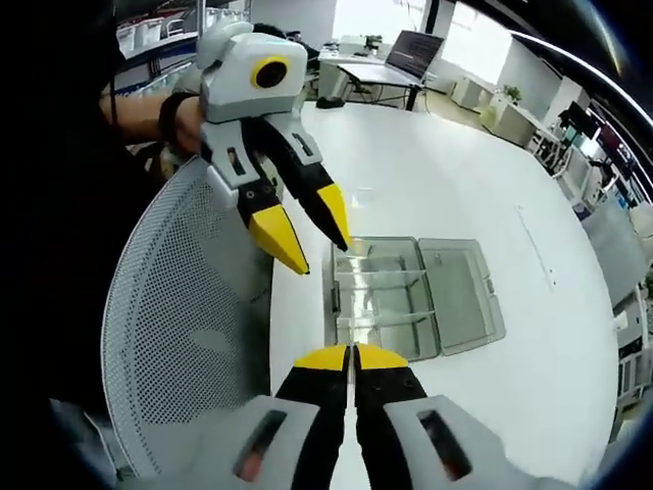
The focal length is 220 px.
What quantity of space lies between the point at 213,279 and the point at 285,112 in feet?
0.646

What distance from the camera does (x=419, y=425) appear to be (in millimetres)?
44

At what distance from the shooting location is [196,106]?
12.4 cm

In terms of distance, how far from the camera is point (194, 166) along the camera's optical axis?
0.633ft

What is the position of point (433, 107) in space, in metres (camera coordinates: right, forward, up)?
(1.520, 2.858, 2.405)

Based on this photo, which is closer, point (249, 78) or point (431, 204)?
point (249, 78)

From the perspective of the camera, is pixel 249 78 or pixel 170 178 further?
pixel 170 178

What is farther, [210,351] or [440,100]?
[440,100]

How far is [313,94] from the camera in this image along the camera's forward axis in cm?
250.4

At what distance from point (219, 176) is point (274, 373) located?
0.727 ft

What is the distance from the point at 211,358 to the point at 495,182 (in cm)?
74.2

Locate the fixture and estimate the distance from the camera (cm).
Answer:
[449, 296], 26.2 cm

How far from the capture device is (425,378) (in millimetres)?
230

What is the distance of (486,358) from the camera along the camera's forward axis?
0.799ft

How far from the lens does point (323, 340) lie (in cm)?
24.9

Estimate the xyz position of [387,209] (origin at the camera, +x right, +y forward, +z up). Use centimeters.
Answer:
(7.8, 37.6, 7.1)

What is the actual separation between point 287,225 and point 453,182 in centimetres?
46.6

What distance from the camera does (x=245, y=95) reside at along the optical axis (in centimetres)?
10.8

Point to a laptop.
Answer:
(413, 52)
